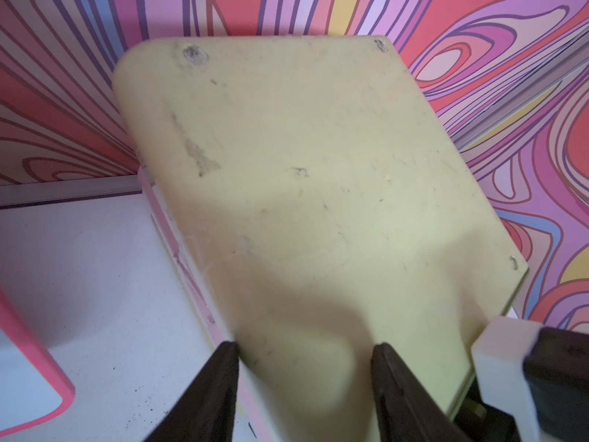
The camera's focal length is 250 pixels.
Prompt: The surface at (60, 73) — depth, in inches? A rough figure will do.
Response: About 8 inches.

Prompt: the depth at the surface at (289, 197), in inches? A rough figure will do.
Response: Roughly 4 inches from the viewpoint.

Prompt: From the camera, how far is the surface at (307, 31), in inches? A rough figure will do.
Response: The depth is 9 inches.

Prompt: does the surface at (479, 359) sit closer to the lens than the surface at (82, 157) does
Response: Yes.

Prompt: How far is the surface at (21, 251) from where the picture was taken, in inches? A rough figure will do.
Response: About 10 inches from the camera.

